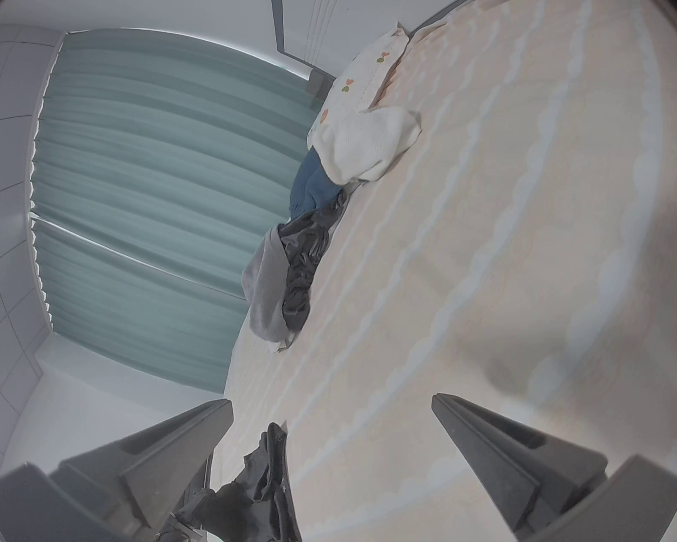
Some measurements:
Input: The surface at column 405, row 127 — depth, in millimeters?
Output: 270
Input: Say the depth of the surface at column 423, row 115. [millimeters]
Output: 276
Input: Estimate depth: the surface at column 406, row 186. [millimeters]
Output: 257
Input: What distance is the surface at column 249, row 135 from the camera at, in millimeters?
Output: 1263
